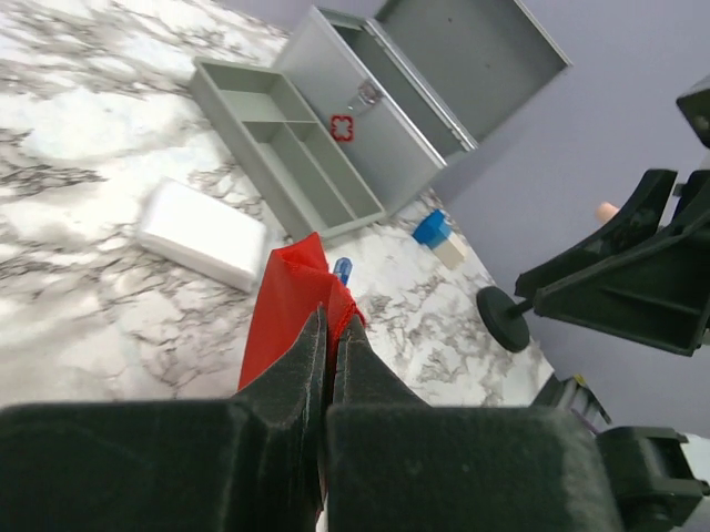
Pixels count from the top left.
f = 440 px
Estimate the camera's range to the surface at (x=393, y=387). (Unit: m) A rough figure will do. About 0.09 metres
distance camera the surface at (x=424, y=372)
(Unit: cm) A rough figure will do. About 47 centimetres
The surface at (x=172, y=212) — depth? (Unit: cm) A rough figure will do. About 33 centimetres
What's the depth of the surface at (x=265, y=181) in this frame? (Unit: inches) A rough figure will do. About 17 inches
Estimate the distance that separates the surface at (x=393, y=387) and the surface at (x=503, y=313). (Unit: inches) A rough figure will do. About 24 inches
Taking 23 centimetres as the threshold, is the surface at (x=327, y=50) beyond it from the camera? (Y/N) Y
